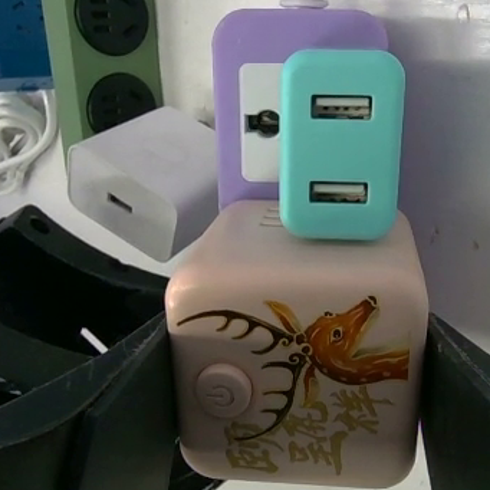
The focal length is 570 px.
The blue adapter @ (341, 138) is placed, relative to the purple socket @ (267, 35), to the right in this shot.
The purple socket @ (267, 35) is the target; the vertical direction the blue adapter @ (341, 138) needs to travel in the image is up.
